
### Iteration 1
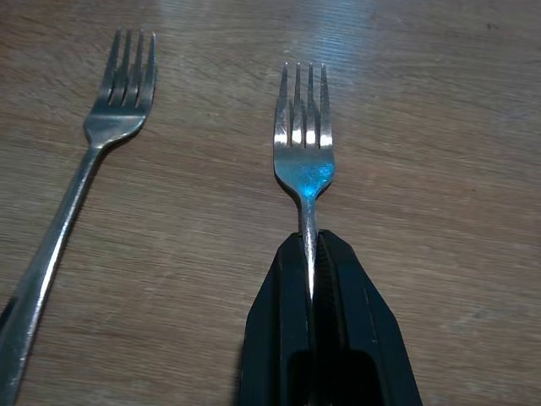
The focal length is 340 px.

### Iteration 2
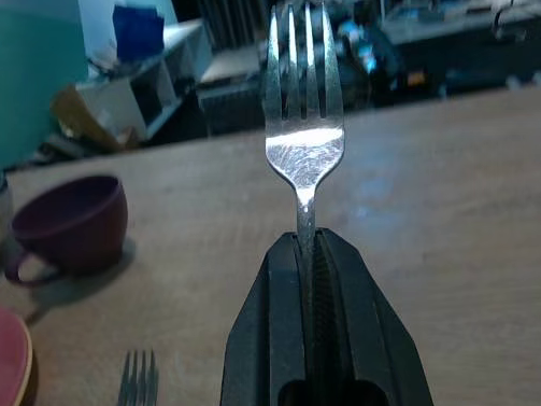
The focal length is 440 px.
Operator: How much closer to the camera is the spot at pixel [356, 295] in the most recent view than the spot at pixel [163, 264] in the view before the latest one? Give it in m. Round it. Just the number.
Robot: 0.03

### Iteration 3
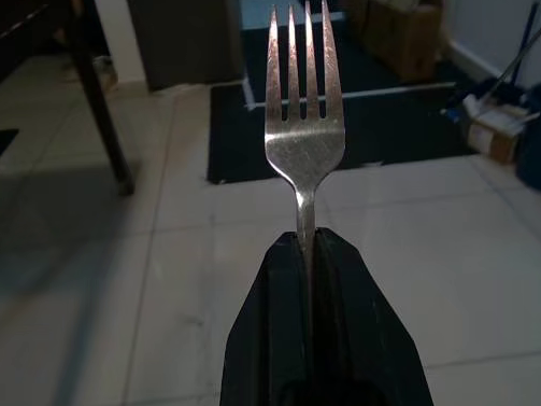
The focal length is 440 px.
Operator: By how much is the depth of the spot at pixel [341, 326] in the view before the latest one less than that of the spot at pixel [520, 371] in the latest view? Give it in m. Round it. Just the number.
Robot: 0.81

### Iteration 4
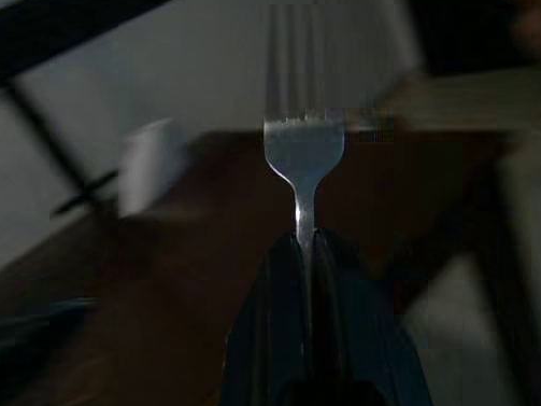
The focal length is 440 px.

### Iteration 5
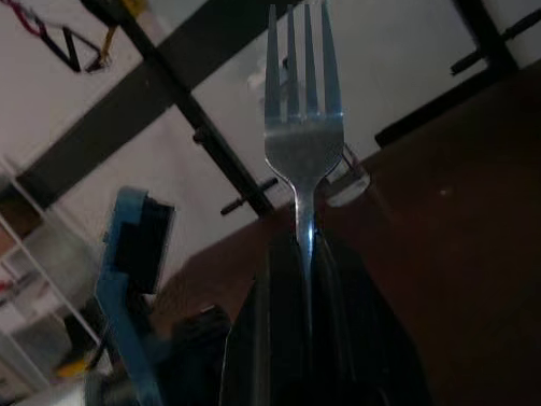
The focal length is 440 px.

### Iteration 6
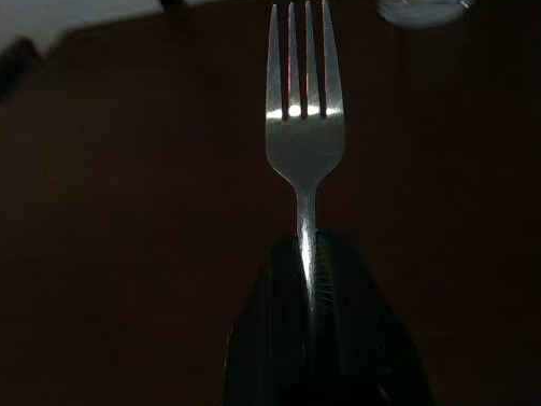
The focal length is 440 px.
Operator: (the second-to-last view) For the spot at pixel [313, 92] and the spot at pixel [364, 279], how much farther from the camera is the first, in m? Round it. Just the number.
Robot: 0.04
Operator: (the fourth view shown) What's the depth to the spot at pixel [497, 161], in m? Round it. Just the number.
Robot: 0.39
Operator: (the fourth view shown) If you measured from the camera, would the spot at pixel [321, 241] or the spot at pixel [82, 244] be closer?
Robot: spot at pixel [321, 241]
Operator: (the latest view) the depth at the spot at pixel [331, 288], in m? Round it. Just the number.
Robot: 0.08
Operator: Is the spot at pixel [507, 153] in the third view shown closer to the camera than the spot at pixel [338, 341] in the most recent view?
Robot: No
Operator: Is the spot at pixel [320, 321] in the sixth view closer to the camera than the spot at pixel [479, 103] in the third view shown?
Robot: Yes
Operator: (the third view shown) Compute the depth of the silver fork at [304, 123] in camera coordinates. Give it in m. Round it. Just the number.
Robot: 0.12
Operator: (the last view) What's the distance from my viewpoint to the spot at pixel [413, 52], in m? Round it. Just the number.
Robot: 0.32
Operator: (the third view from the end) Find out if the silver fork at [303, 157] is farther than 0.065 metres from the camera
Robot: Yes
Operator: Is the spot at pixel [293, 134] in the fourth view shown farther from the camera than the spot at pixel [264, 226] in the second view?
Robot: No
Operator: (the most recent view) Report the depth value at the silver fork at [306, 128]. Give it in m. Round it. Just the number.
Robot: 0.12
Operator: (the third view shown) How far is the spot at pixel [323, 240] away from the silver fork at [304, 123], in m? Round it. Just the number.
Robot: 0.04
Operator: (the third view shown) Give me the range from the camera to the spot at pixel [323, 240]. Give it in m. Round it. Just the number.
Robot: 0.09
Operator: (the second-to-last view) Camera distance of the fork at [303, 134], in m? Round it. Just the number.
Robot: 0.13
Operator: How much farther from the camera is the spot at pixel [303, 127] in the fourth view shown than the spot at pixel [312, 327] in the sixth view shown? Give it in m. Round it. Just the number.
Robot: 0.06
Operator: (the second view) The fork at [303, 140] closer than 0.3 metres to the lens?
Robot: Yes
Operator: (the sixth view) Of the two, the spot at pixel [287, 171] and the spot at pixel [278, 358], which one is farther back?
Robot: spot at pixel [287, 171]
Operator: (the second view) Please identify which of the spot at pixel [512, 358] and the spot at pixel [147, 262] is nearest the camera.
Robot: spot at pixel [512, 358]
